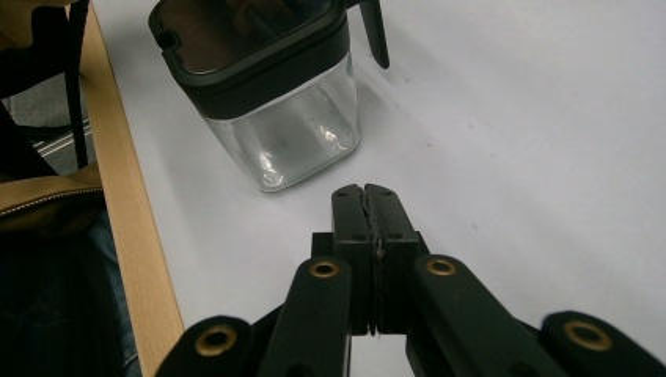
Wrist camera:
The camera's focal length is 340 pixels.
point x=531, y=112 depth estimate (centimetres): 20
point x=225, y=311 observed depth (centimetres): 17
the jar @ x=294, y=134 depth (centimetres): 16
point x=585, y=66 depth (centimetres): 21
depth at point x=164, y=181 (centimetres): 21
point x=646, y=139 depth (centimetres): 18
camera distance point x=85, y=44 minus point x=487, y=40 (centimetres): 8
